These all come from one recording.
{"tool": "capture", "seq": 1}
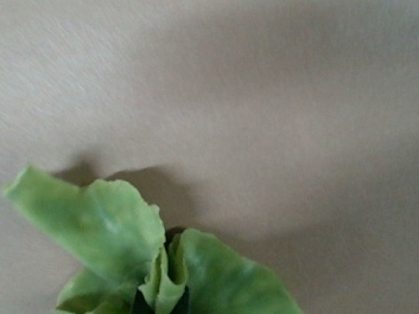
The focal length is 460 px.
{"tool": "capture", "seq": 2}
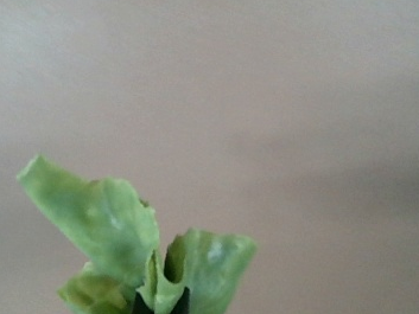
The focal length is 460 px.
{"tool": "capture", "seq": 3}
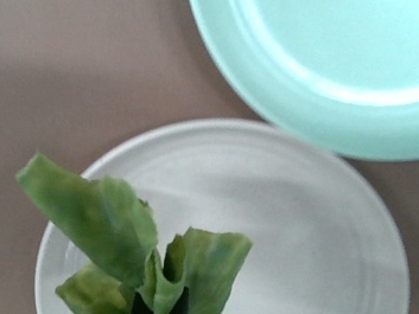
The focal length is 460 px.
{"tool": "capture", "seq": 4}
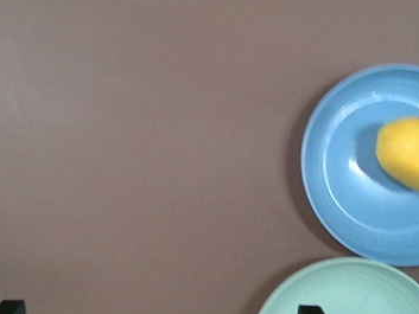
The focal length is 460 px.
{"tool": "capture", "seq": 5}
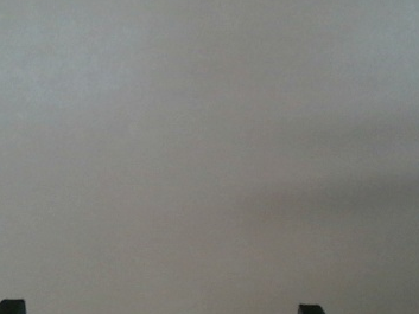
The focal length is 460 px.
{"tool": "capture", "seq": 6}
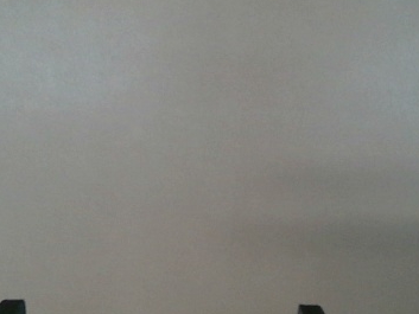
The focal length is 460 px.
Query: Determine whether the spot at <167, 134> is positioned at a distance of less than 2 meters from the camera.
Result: yep
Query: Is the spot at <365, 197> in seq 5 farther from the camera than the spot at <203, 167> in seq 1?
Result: yep
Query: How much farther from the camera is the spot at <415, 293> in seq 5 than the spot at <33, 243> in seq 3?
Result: 0.379 meters
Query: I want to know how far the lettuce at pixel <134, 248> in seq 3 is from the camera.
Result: approximately 0.151 meters
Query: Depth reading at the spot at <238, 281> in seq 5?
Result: approximately 0.637 meters
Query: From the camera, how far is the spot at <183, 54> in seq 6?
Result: approximately 0.634 meters
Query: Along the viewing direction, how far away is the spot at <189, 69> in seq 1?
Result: approximately 0.154 meters
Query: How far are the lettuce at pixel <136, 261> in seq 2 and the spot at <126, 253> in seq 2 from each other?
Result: approximately 0.005 meters
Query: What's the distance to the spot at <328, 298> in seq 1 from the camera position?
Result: approximately 0.168 meters
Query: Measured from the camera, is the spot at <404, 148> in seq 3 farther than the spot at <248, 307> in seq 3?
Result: nope
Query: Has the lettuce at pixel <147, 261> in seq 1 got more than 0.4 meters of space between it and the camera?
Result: nope
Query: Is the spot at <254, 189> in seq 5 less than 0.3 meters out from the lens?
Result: nope
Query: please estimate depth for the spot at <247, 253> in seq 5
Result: approximately 0.632 meters
